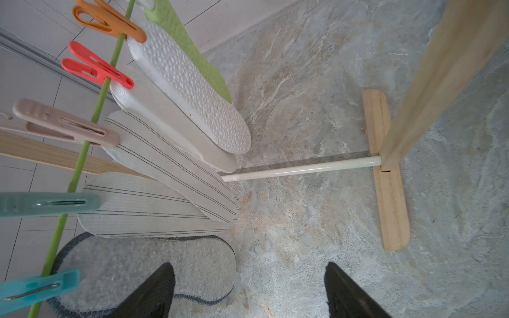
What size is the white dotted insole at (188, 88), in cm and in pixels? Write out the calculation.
Real span ≈ 20.2 cm
Edge pixels: (146, 41), (245, 152)
Span in the image = √((245 - 146)² + (152 - 41)²) = 149 px
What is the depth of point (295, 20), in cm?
39.6
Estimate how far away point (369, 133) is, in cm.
27.7
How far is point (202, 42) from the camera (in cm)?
51.5
